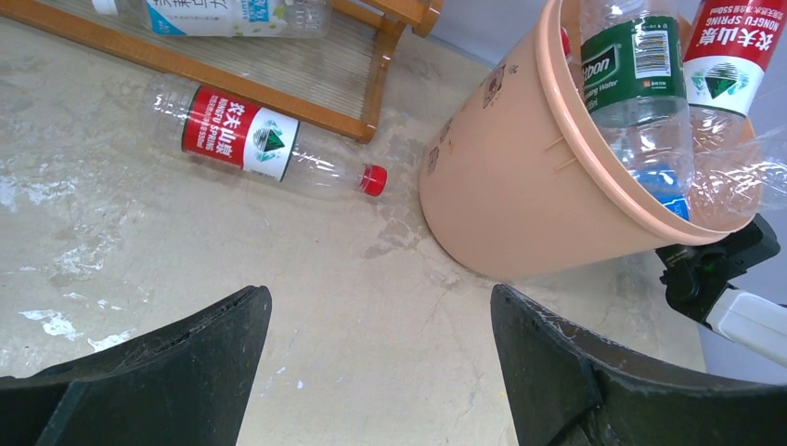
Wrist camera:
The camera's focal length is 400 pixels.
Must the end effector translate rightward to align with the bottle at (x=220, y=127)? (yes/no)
No.

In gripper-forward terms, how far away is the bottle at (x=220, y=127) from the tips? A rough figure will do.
8 inches.

